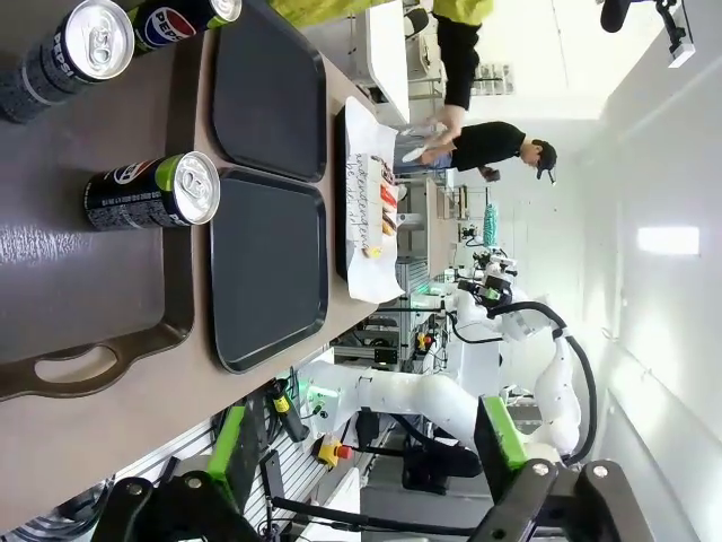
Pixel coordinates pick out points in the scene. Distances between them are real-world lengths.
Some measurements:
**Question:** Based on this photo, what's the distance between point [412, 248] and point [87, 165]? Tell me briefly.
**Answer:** Looks like 2.44 m.

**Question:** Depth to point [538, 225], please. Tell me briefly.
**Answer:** 4.10 m or so.

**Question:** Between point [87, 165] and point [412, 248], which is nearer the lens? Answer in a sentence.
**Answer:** Point [87, 165] is nearer the lens.

